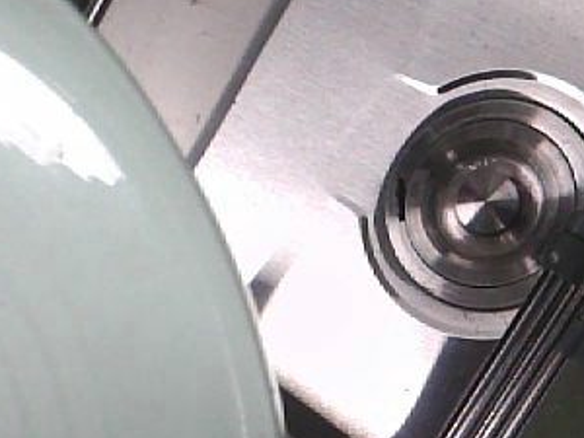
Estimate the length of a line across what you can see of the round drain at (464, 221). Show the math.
Actual size ≈ 12.7 cm
Edge pixels: (412, 312), (542, 86)
Apparent size = √((542 - 412)² + (312 - 86)²) = 261 px
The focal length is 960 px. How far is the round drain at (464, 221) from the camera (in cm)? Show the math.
Depth = focal length · actual size / apparent size = 960 · 12.7 / 261 = 46.7 cm
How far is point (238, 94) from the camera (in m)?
0.53
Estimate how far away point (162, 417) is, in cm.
13.5
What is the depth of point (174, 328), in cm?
13.4
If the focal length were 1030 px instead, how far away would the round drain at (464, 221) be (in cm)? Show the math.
Depth = focal length · actual size / apparent size = 1030 · 12.7 / 261 = 50.1 cm
